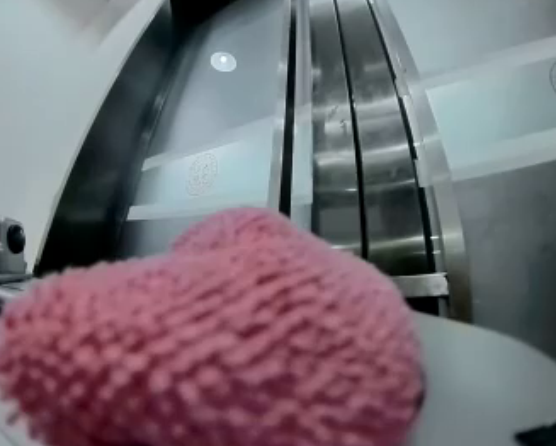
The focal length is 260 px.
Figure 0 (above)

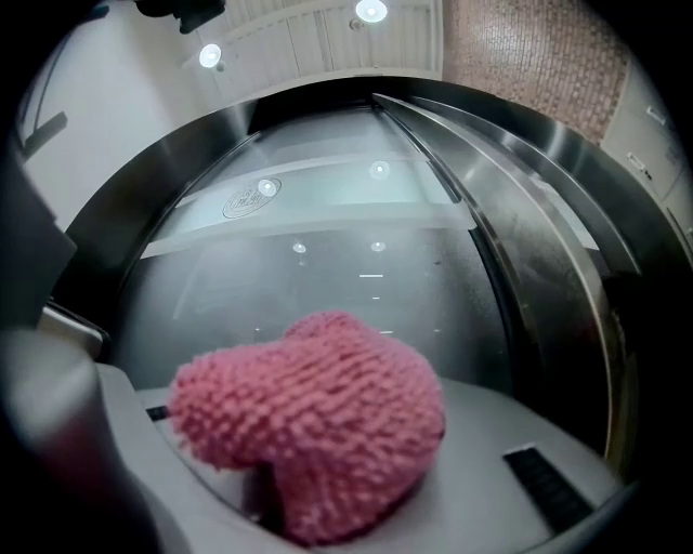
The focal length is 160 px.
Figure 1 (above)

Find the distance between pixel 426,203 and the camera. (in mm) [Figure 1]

197 millimetres, roughly.

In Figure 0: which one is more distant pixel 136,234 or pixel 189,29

Pixel 189,29 lies farther out.

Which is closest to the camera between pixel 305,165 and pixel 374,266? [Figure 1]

Pixel 374,266 is closer.

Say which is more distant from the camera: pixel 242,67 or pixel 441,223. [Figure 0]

My answer is pixel 242,67.

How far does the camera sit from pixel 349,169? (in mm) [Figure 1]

272 millimetres.

